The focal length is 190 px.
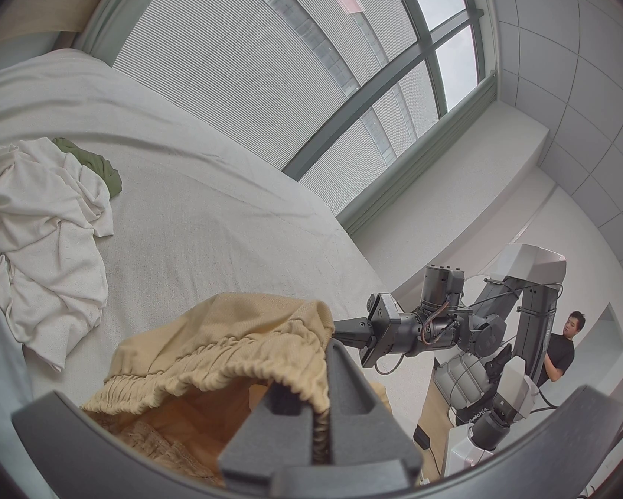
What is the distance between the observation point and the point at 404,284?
6.257ft

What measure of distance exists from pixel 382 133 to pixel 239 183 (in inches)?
55.24

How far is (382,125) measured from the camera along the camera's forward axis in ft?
4.433

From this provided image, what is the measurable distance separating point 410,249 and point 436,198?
0.616m

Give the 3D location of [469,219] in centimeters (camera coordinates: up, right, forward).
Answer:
(28.2, 156.3, 154.5)

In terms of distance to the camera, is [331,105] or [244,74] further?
[331,105]

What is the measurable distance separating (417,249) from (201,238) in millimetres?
1956

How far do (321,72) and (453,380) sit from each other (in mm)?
3109

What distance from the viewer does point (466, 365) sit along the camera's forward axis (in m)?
1.557

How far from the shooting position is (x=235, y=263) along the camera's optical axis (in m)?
0.358

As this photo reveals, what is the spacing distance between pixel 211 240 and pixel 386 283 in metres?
1.890

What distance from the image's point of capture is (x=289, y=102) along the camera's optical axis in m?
1.038

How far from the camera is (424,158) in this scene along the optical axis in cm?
167.6

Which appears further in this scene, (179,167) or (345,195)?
(345,195)

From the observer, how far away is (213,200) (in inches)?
16.99

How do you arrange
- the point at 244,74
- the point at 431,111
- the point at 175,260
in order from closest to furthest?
the point at 175,260 < the point at 244,74 < the point at 431,111

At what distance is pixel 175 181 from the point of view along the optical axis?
1.177ft

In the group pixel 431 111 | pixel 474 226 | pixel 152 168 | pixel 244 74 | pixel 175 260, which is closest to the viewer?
pixel 175 260

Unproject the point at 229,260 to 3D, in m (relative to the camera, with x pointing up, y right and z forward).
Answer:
(-0.021, -0.156, 0.350)

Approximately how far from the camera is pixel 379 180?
1.739 metres

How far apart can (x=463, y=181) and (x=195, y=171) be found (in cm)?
227.3

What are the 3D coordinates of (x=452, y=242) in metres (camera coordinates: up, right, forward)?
(0.061, 1.384, 1.633)
